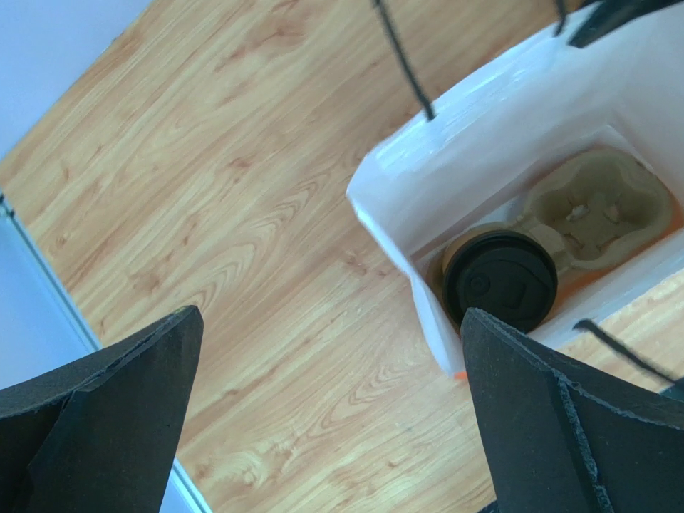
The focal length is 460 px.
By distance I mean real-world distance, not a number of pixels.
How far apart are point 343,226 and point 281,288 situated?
0.100 meters

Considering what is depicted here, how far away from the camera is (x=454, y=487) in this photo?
488mm

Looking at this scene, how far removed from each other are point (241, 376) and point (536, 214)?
1.204 ft

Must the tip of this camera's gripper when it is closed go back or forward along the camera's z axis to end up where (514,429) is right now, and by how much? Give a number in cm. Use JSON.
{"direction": "back", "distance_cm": 4.3}

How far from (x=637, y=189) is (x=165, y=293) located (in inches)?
20.11

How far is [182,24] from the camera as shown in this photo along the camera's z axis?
565 mm

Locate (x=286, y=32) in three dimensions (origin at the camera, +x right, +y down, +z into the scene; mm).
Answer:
(-64, -260, 536)

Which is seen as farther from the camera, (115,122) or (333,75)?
(115,122)

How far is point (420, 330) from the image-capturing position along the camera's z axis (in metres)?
0.498

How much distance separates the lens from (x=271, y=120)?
1.766 ft

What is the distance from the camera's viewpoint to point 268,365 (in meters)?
0.535

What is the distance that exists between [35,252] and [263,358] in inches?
14.36

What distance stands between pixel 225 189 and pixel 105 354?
18.47 inches

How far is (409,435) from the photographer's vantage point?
499mm

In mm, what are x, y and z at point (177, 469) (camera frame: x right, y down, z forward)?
(-203, 263, 562)

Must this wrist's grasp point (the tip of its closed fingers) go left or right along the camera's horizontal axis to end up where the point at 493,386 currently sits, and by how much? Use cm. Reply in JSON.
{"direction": "right", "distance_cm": 4.3}

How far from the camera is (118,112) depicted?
1.912 feet

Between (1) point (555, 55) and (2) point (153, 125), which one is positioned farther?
(2) point (153, 125)

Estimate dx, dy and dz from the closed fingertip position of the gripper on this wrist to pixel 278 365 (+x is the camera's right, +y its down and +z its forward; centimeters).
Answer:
(-7.0, 10.5, 38.4)

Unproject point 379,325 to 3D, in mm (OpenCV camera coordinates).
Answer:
(41, 75, 508)

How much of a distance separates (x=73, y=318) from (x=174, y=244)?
7.55 inches

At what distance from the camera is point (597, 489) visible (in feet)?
0.240

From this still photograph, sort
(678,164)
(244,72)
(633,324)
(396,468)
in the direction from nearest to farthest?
1. (678,164)
2. (633,324)
3. (396,468)
4. (244,72)

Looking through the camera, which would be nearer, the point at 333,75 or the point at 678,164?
the point at 678,164

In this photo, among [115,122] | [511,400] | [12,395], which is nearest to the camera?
[12,395]

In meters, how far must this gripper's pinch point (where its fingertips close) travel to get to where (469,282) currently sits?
0.235

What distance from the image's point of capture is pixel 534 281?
1.163 feet
